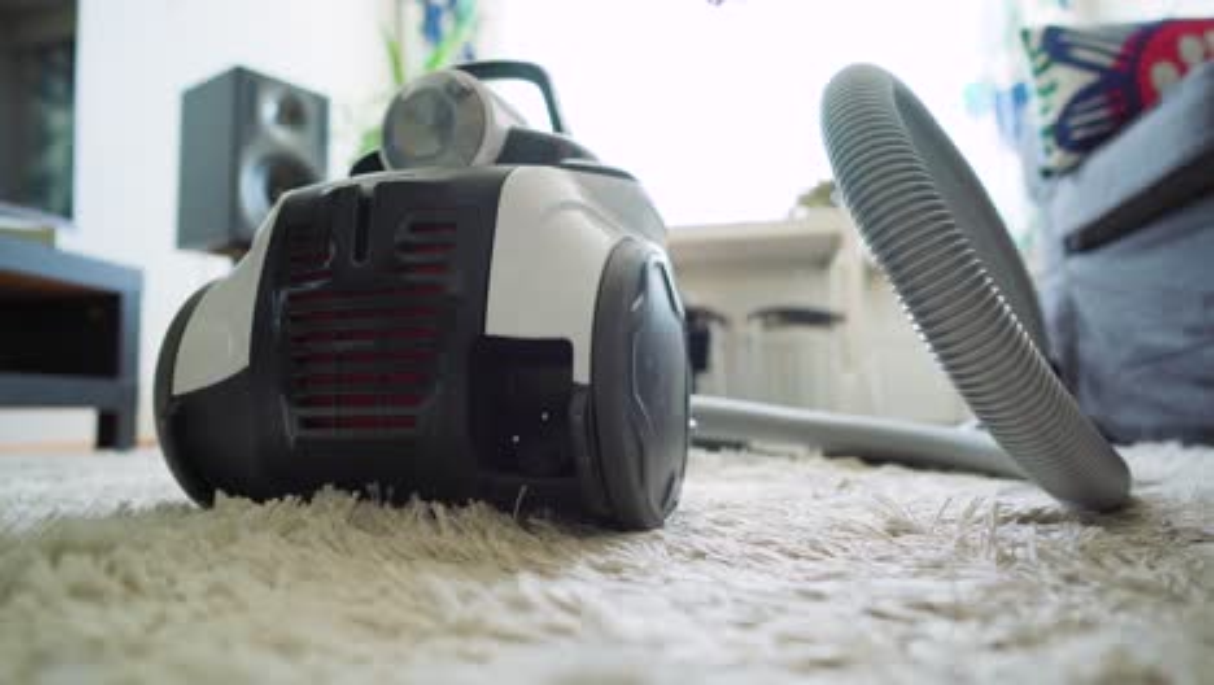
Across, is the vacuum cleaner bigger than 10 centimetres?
Yes
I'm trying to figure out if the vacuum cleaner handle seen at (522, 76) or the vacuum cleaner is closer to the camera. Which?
The vacuum cleaner
